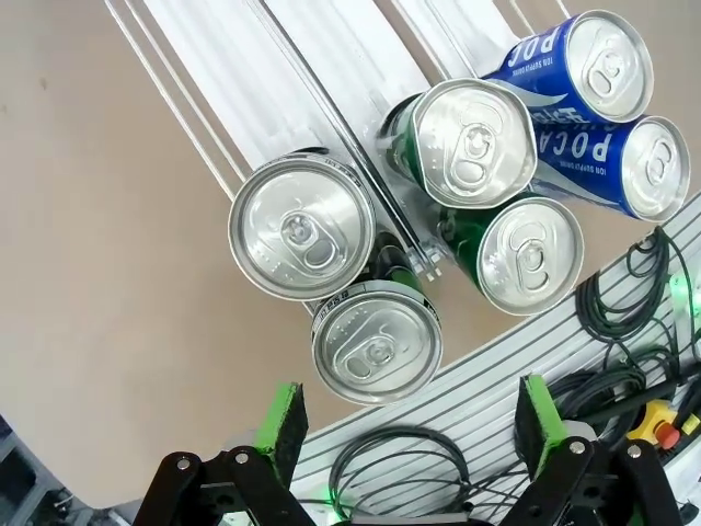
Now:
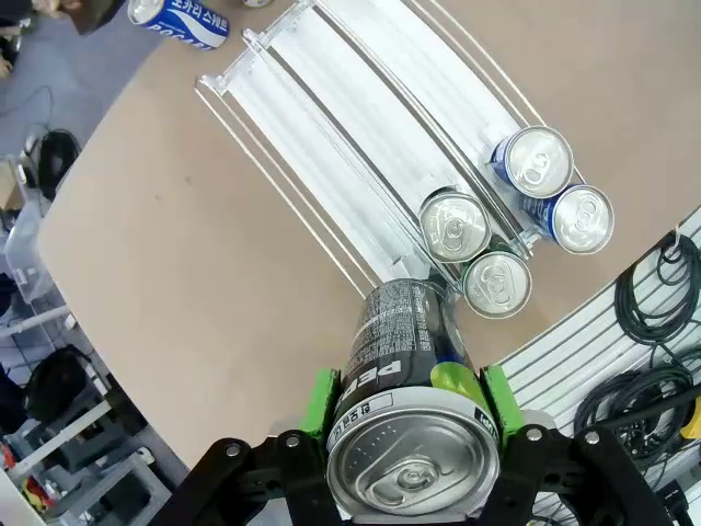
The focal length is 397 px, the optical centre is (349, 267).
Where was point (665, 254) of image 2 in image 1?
[637, 242]
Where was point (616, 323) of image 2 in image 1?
[574, 316]
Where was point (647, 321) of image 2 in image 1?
[608, 315]
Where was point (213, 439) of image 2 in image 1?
[71, 445]
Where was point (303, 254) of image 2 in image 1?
[184, 192]
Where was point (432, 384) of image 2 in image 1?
on the gripper
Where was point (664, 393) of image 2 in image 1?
[616, 397]
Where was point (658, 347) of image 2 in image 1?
[615, 346]
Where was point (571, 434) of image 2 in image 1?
[509, 439]
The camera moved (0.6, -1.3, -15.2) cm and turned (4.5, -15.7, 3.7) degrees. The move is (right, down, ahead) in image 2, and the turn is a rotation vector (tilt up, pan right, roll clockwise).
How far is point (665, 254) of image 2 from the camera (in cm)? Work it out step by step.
In image 1: (637, 242)
Lens distortion: too large to triangulate
Depth ≈ 46.7 cm
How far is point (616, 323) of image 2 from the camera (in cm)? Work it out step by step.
In image 1: (574, 316)
Lens distortion: too large to triangulate
Depth ≈ 52.8 cm
